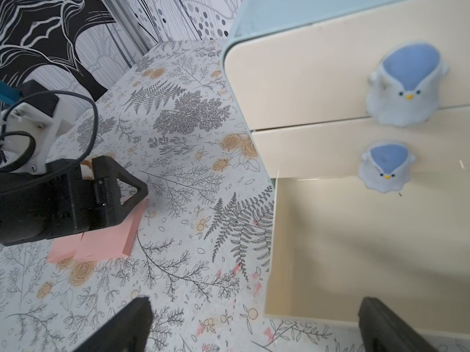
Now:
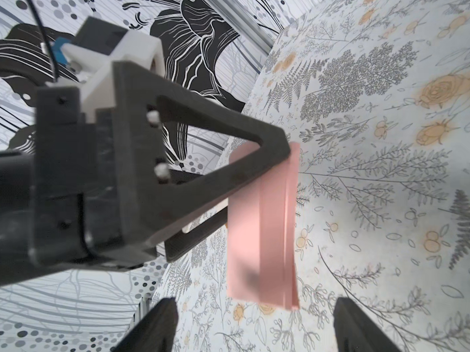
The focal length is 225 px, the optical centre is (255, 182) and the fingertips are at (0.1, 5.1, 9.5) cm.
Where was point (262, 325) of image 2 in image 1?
[69, 295]
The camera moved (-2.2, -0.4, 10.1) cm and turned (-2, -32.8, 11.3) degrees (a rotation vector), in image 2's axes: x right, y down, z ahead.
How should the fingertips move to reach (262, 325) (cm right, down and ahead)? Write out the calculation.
In image 1: (69, 295)
Lens distortion: small
Without the rotation = (69, 295) rotated by (2, 32.8, -11.3) degrees = (247, 279)
Shift in y = 279 - 325 = -46 px
Pixels from centre = 279 - 182 = 97 px
Depth = (focal length * move down - pixels from centre * move ahead) / shift = (225 * (-0.4) - 97 * 10.1) / (-46) = (-90 - 979.7) / (-46) = -1069.7 / (-46) = 23.3 cm
Right of the camera ≈ 0.7 cm
Down from the camera ≈ 13.9 cm
From the fingertips = (right, down, depth) - fingertips = (0.7, 13.9, 23.3) - (0.1, 5.1, 9.5) = (0.6, 8.8, 13.8) cm
Between the fingers? no
